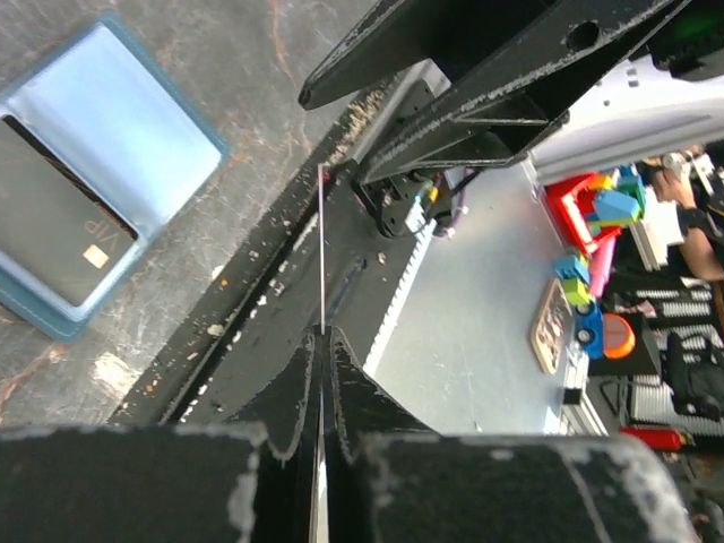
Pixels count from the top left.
distance from camera to the surface at (563, 231): 83 cm
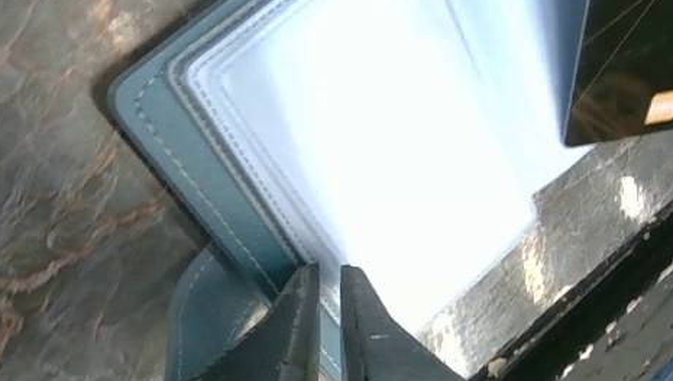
distance from camera to the surface at (329, 135): 14 cm
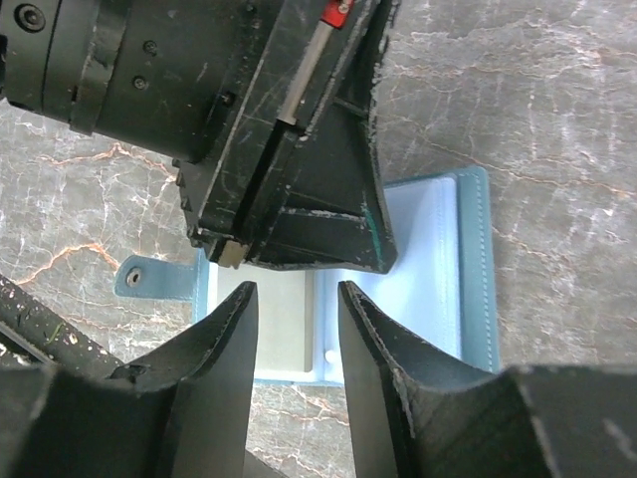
distance from camera to the surface at (278, 371): 22 cm
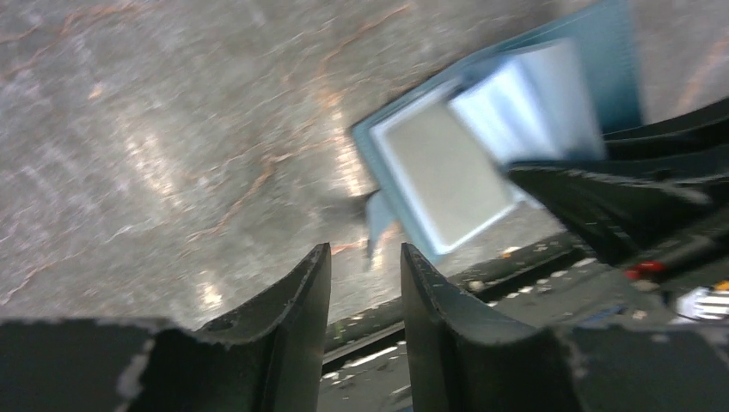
distance from camera to the surface at (699, 115): 17 cm
